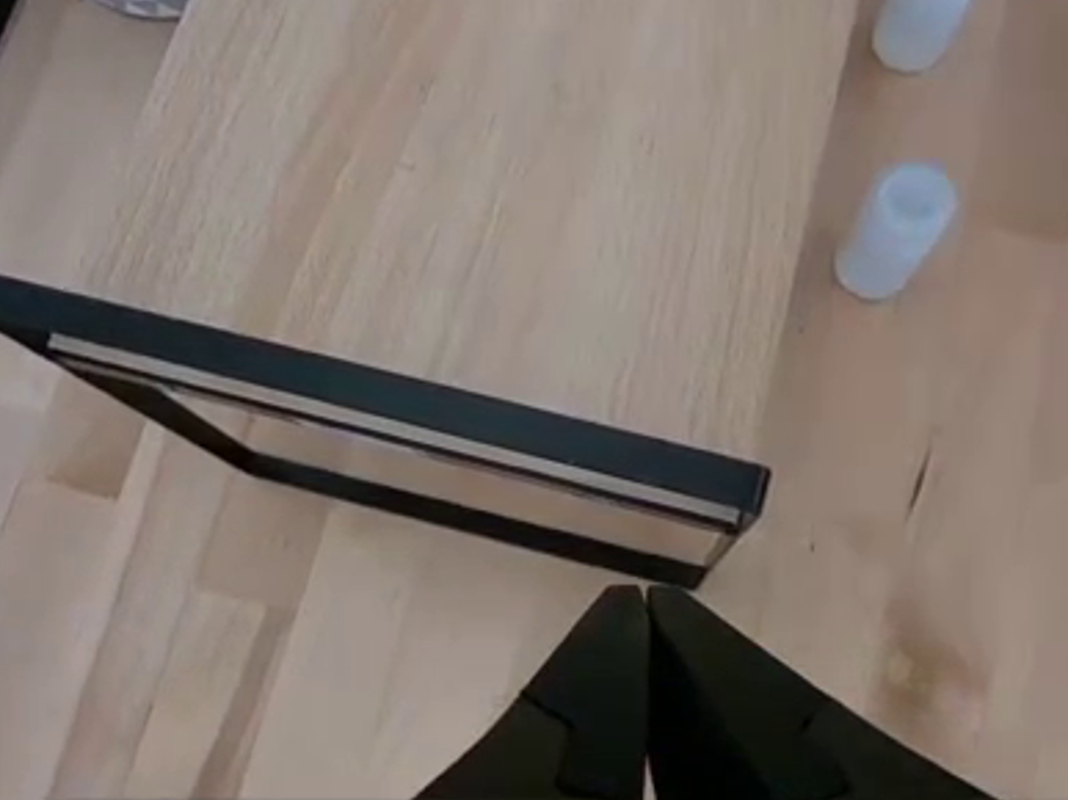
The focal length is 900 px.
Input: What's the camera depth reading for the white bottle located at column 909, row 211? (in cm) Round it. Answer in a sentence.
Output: The photo places the white bottle located at column 909, row 211 at a depth of 33 cm.
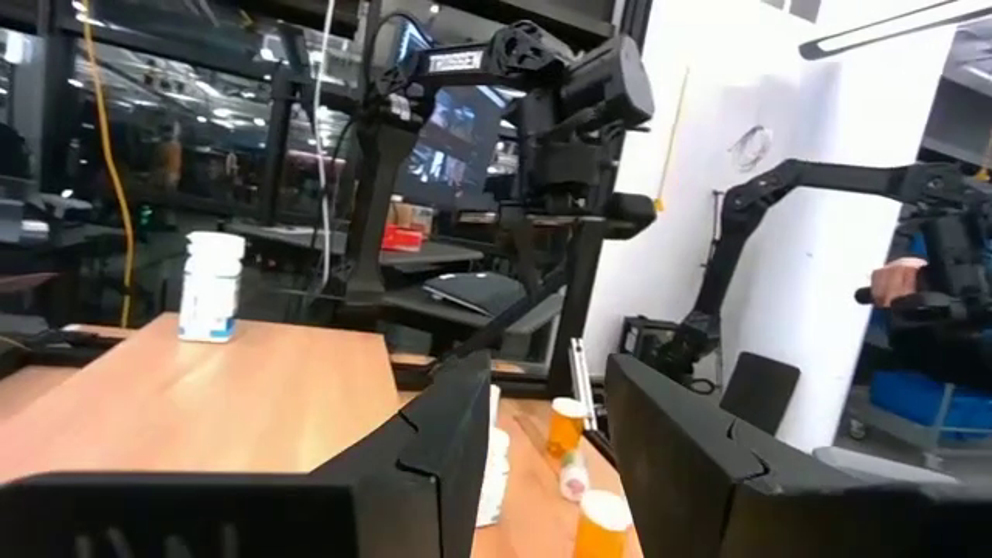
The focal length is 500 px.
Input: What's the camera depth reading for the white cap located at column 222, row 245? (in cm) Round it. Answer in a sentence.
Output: The photo places the white cap located at column 222, row 245 at a depth of 38 cm.
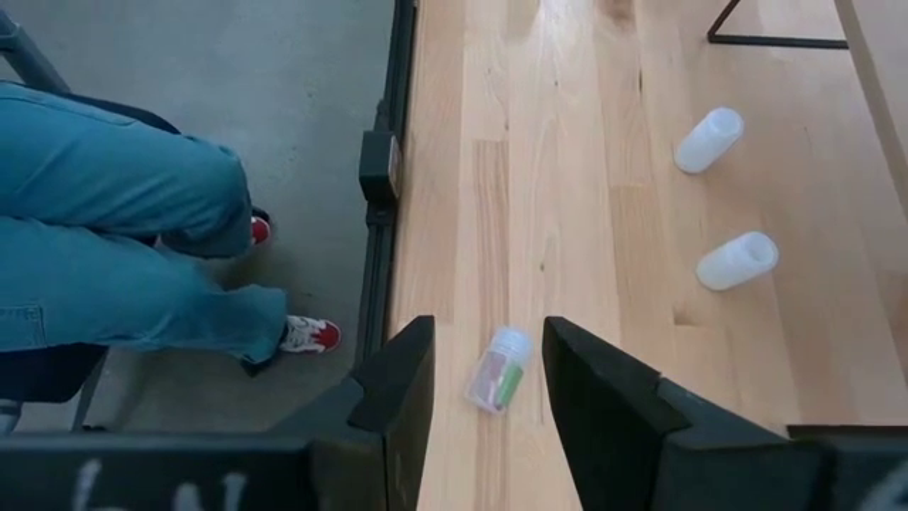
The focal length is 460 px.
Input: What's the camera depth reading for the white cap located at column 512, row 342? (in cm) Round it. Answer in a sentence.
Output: The photo places the white cap located at column 512, row 342 at a depth of 35 cm.
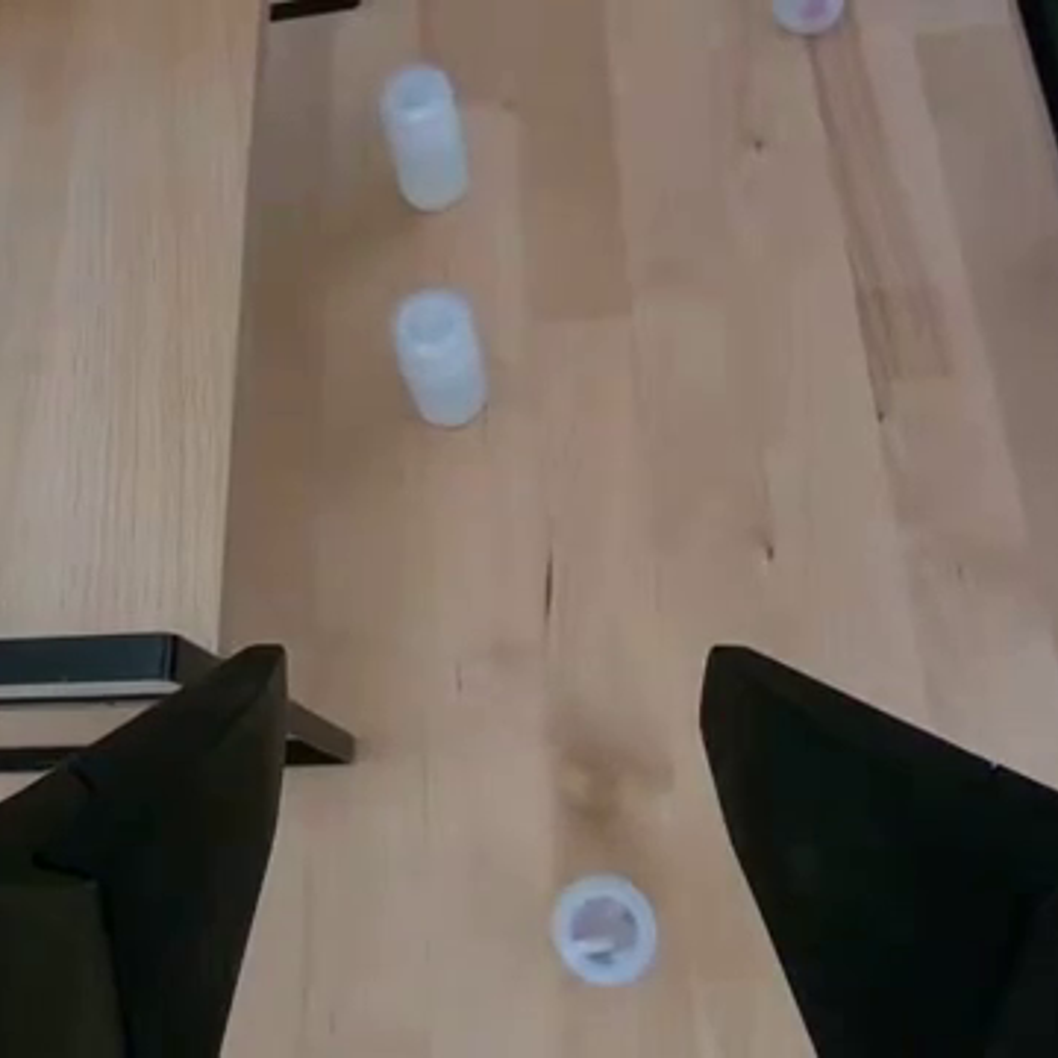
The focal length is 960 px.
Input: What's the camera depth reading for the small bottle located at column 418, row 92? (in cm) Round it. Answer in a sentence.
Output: The photo places the small bottle located at column 418, row 92 at a depth of 40 cm.
